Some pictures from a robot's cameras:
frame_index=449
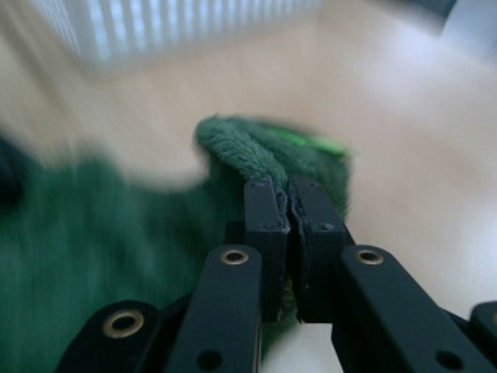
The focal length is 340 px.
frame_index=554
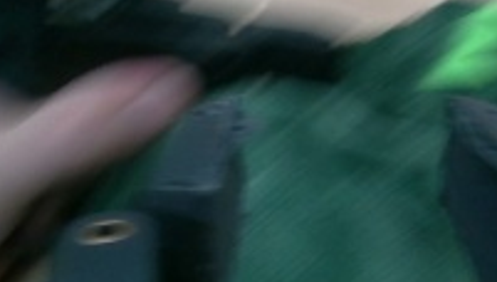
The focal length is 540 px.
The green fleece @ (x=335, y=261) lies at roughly 0.173 m from the camera.
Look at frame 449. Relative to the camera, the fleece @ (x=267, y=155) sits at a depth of 0.119 m.
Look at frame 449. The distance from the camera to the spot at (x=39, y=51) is 0.250 m.
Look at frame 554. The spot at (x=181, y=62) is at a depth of 0.184 m.
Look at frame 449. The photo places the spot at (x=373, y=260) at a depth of 0.071 m.
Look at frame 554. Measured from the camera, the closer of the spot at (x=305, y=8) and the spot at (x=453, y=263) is the spot at (x=453, y=263).
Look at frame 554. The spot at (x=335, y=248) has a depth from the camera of 0.175 m.
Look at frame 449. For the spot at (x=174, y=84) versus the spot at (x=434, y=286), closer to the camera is the spot at (x=434, y=286).
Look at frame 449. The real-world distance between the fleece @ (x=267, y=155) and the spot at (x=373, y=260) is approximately 0.058 m.
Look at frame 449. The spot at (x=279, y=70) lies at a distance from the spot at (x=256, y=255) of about 0.193 m.
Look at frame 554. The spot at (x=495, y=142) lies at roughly 0.081 m from the camera.
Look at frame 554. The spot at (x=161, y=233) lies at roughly 0.076 m from the camera.
